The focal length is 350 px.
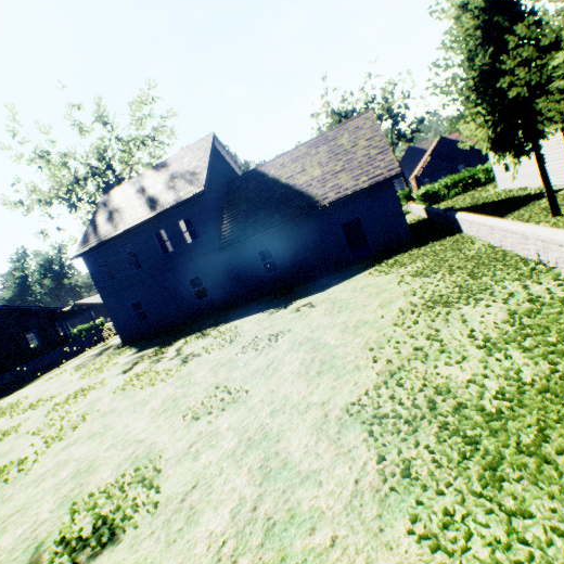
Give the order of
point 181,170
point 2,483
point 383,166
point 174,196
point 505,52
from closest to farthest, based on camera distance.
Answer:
1. point 2,483
2. point 505,52
3. point 383,166
4. point 174,196
5. point 181,170

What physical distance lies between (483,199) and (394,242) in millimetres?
9549

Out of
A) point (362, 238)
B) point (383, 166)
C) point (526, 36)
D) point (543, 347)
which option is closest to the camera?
point (543, 347)

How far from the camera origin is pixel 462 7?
1130 centimetres

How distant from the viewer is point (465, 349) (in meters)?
5.61

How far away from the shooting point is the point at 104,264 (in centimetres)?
2350

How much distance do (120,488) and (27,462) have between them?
4.81m

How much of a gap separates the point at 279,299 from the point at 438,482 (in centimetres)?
1358

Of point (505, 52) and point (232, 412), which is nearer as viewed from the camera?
point (232, 412)

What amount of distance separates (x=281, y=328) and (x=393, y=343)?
503 cm

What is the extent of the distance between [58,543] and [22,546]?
904 mm

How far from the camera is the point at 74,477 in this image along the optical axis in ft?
21.3

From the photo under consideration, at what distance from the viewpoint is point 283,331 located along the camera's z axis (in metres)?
10.8

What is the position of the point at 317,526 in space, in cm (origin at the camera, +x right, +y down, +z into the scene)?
(34, 242, 343)

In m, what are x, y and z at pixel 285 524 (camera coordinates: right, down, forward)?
(0.03, 2.53, 3.59)

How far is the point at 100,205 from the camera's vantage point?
88.0 feet

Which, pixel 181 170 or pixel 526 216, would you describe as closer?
pixel 526 216

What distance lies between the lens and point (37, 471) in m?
7.49

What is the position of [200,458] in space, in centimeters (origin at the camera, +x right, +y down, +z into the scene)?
(-133, 283, 547)

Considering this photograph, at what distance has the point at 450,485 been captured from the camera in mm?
3340

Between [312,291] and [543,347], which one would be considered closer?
[543,347]

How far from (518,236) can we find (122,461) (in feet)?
33.3

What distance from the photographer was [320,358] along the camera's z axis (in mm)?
7638
